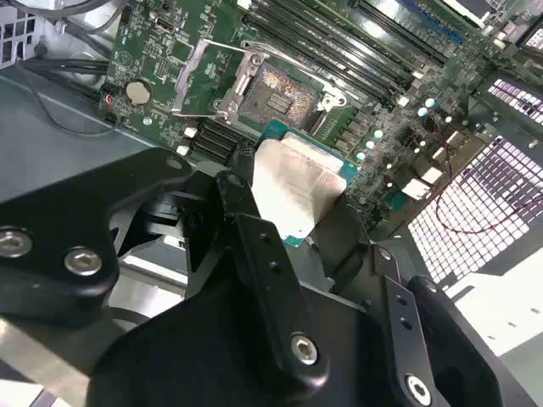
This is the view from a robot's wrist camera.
(1) Please tell me the depth of the spot at pixel (449,103) as seen from the camera. Give it in centimetres. Reply in plain English.
Solution: I'd say 29.5 centimeters.
(2) I'd like the distance from the camera to the spot at pixel (233,121). Give it in centimetres. Reply in plain English.
Solution: 30.7 centimeters.
(3) Estimate the camera's range to the spot at pixel (268,261). Give it in centimetres. Reply in plain English.
Solution: Roughly 7.9 centimeters from the viewpoint.
(4) how far is it the spot at pixel (233,121) to the spot at pixel (433,46)
Give it in centimetres. Reply in plain English.
Solution: Best guess: 17.7 centimeters.
(5) Report the depth value at the spot at pixel (122,245). Give it in centimetres. Reply in plain English.
Solution: Approximately 9.3 centimeters.
(6) camera to the spot at pixel (433,46) distance pls
Give it in centimetres. Reply in plain English.
Solution: 26.8 centimeters.
(7) Identify the one closer to the camera: the spot at pixel (275,319) or the spot at pixel (142,42). Reply in plain English.
Solution: The spot at pixel (275,319) is the nearer one.
